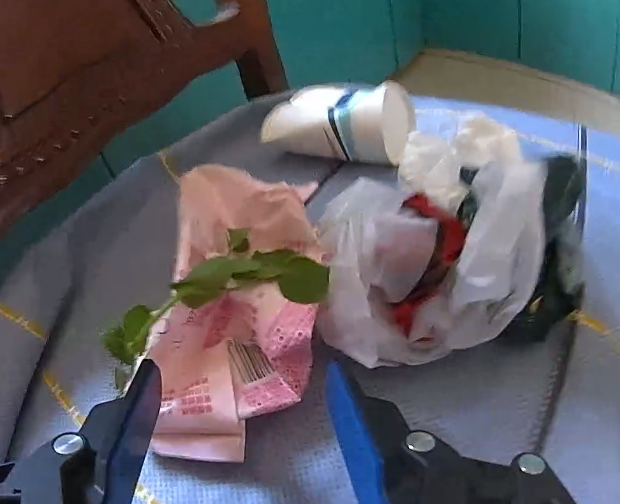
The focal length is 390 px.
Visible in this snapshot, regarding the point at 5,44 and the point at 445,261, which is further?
the point at 5,44

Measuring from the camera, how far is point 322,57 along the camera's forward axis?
0.926m

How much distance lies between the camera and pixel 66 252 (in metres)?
0.201

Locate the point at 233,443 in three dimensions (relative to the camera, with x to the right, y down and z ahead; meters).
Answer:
(-0.025, 0.065, 0.121)

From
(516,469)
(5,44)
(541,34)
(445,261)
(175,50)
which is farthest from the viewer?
(541,34)

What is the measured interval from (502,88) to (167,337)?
1.525m

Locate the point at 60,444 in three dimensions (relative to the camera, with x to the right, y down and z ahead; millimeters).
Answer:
(-52, 42, 64)

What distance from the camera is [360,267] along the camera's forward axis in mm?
126

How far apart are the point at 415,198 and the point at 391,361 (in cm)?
5.9

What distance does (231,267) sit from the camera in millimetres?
124

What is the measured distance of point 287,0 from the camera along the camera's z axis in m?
0.744

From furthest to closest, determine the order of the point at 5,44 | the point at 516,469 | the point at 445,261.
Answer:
the point at 5,44, the point at 445,261, the point at 516,469

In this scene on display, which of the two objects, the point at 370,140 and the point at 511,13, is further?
the point at 511,13

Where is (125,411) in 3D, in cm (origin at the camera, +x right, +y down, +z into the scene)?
(-4.3, 3.9, 8.1)

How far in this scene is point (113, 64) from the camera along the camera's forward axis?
0.207m

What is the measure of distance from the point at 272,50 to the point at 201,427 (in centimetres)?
32.7

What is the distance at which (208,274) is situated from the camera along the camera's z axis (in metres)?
0.121

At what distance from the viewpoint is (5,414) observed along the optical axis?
0.140 meters

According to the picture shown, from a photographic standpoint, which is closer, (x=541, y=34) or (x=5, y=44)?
(x=5, y=44)

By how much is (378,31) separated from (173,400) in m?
1.308

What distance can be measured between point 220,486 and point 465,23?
5.760 feet

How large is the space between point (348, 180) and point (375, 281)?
5.33 inches

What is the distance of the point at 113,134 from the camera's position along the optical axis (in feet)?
0.697
